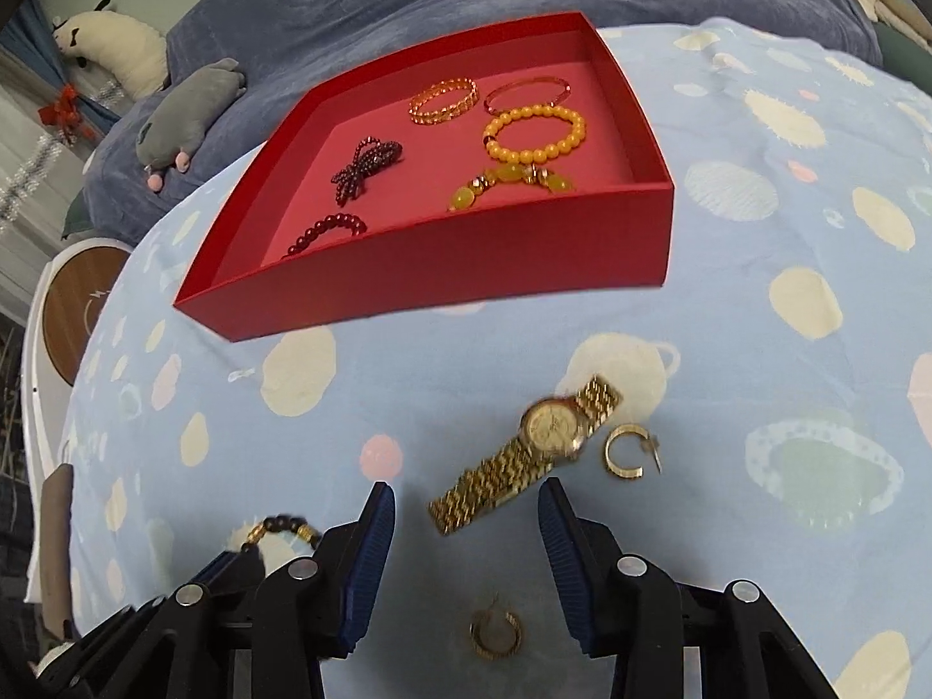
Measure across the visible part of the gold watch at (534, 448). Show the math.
Actual span: about 7.4 cm
Edge pixels: (447, 534), (605, 380)
Span in pixels = sqrt((605 - 447)^2 + (534 - 380)^2) = 221 px
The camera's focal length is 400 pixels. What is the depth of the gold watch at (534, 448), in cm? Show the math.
Depth = focal length * actual span / span in pixels = 400 * 7.4 / 221 = 13.4 cm
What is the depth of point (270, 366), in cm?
19.2
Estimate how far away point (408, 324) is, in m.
0.168
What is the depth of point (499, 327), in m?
0.152
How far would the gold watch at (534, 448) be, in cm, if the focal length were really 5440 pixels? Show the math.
Depth = focal length * actual span / span in pixels = 5440 * 7.4 / 221 = 182.2 cm
